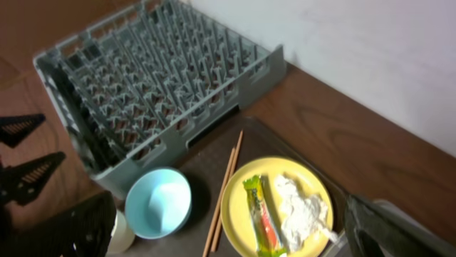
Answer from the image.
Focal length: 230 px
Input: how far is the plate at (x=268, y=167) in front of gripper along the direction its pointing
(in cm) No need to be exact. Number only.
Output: 30
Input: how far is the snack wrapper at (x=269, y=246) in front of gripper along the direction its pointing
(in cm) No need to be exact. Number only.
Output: 19
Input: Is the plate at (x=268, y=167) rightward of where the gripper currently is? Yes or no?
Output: Yes
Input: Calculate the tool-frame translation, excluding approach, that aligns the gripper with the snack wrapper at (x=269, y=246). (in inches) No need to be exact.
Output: right 3; down 10
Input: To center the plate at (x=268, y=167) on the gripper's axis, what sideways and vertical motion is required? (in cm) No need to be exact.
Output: right 8; down 18
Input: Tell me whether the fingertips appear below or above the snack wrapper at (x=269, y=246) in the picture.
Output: Above
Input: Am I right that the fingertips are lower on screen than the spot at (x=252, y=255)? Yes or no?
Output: No
